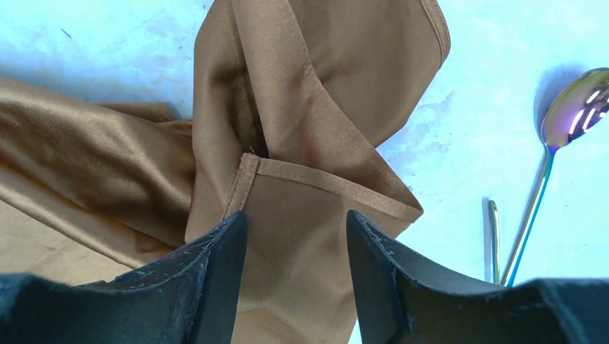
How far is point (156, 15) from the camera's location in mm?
187

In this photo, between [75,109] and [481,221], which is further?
[481,221]

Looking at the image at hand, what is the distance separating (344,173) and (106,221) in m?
0.145

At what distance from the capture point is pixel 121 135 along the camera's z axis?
6.80 inches

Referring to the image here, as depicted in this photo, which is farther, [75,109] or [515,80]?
[515,80]

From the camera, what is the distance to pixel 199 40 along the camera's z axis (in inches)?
6.97

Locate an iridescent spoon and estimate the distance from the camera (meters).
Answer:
(567, 122), 0.202 meters

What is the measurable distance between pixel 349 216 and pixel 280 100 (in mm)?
73

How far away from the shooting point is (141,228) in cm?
19.3

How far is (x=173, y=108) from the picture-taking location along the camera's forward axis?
0.642 ft

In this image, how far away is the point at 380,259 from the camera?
0.292ft

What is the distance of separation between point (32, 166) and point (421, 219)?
24.5 centimetres

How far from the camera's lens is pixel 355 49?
193mm

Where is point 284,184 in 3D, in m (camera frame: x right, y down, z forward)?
(-0.011, 0.005, 0.163)

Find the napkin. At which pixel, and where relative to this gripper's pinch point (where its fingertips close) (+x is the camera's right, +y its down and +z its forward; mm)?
(317, 107), offset (11, -58, 25)

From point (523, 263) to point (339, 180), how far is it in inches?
6.73

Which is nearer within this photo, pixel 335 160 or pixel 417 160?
pixel 335 160

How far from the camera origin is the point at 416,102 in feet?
0.673

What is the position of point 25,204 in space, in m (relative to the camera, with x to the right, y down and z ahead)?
(-0.155, 0.017, 0.170)
